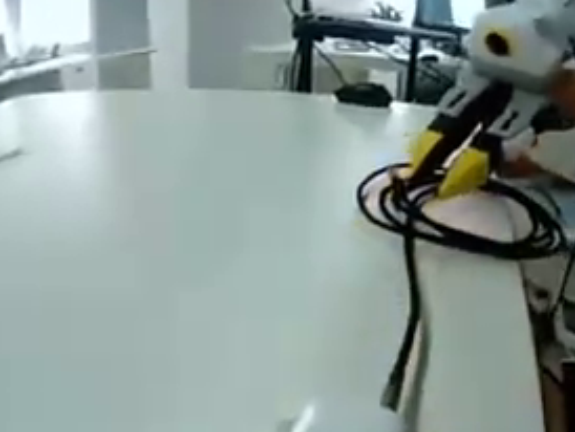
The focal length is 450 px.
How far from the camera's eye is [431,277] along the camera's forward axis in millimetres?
239

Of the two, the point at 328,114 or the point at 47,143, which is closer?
the point at 47,143

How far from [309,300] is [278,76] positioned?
90.44 inches

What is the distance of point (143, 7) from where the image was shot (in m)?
3.990

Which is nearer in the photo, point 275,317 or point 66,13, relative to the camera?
point 275,317

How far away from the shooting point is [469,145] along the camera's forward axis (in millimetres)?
323

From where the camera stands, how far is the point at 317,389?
0.546 ft

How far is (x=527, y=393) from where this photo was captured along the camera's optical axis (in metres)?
0.155

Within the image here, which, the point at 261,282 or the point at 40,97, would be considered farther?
the point at 40,97

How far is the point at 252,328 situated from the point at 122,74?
4.318 meters

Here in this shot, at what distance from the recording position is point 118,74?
390.3cm

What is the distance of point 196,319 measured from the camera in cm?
20.8

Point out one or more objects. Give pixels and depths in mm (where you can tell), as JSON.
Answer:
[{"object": "white table", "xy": [19, 296], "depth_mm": 222}, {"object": "black Type-C cable", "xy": [412, 311]}, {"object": "loose coil", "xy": [471, 212], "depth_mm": 321}]

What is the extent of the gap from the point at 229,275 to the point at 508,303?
6.10 inches

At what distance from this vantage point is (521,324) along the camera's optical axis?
19.9cm

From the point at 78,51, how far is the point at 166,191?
5365 millimetres

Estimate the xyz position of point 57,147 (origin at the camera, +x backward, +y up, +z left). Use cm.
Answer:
(-51.3, 9.2, 29.7)

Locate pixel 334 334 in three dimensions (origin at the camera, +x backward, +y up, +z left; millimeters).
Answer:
(-198, -54, -21)
